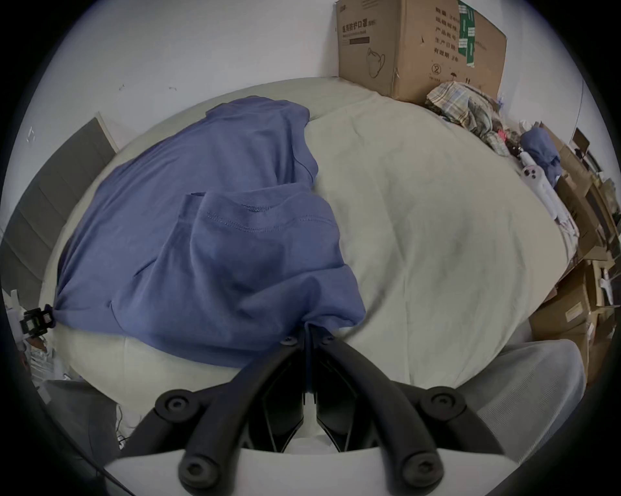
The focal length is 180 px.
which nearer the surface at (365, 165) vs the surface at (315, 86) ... the surface at (365, 165)
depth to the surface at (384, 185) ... 17.4 centimetres
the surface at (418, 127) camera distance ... 25.1 centimetres
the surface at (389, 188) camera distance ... 17.2 centimetres
